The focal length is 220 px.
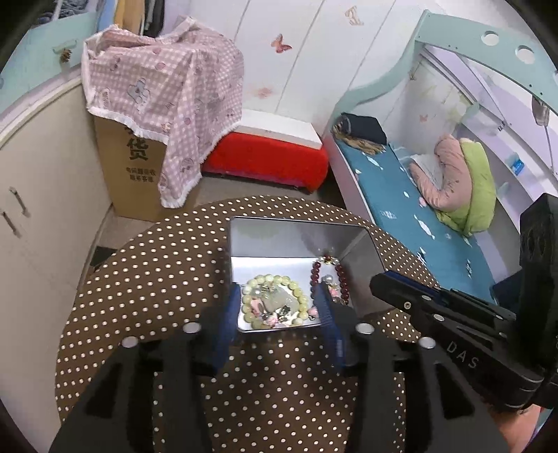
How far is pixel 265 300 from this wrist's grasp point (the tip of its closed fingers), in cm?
7.7

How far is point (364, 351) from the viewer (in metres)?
0.064

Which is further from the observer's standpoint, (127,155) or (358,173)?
(358,173)

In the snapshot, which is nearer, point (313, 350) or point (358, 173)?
point (313, 350)

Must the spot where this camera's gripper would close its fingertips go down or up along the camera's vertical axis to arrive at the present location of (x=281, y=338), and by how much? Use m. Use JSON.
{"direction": "down", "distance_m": 0.058}

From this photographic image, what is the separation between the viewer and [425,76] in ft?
3.285

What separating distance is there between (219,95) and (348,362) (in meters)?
0.988

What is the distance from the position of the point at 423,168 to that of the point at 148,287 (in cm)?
162.1

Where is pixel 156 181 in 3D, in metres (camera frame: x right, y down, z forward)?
(-0.538, -0.229, 0.812)

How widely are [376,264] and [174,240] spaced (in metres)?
0.216

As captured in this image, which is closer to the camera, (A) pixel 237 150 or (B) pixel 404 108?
(A) pixel 237 150

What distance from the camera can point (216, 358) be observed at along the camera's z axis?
0.065 meters

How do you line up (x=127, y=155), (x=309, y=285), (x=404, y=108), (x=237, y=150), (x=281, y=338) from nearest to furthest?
(x=281, y=338), (x=309, y=285), (x=127, y=155), (x=237, y=150), (x=404, y=108)

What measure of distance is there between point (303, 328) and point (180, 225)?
180 millimetres

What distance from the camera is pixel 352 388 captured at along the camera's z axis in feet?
0.566

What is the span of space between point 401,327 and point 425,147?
196.3 cm

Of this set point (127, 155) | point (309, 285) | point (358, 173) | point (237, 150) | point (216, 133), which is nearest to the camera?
point (309, 285)

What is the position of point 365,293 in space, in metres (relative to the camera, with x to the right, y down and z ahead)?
(0.091, 0.064, 0.211)

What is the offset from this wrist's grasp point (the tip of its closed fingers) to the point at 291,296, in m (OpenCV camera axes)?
(0.012, 0.030, 0.084)

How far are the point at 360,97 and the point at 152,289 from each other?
5.229ft

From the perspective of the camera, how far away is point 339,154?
4.037 feet

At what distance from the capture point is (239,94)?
103.7 cm

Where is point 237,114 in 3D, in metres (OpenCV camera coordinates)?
(-0.239, -0.676, 1.072)

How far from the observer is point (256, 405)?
14.3 cm

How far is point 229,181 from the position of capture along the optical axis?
4.412ft

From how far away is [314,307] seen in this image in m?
0.217

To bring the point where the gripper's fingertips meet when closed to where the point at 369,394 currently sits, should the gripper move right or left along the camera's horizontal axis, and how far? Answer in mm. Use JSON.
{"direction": "right", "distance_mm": 25}
